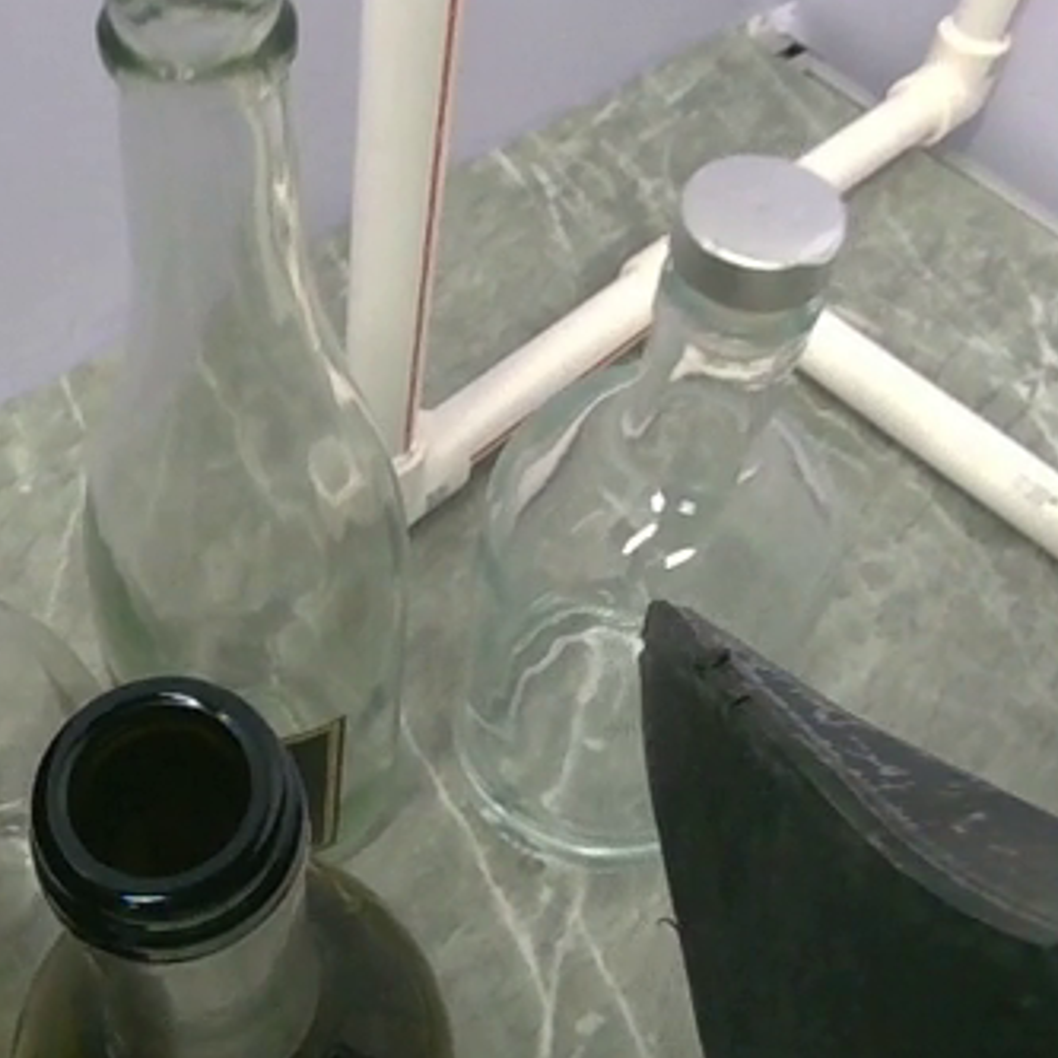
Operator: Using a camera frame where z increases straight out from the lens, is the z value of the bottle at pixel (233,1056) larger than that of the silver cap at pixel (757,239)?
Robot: no
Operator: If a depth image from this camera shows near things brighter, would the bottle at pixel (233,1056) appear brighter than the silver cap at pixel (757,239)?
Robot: yes
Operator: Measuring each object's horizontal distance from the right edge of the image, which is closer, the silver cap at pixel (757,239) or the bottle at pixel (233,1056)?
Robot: the silver cap
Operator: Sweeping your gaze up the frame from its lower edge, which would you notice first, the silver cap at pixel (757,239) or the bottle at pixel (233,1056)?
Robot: the bottle
